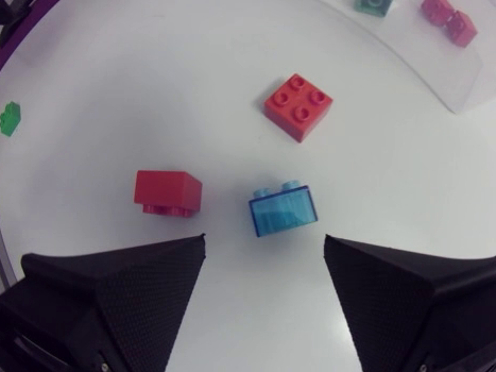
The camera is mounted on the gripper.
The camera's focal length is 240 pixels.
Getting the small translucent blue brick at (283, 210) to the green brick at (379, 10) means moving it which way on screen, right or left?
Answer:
Right
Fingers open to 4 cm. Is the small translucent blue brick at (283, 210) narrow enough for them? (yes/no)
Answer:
Yes
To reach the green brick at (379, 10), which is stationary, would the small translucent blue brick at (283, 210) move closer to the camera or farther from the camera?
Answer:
Farther
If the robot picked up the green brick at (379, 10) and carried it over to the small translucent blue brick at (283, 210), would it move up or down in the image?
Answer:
Down
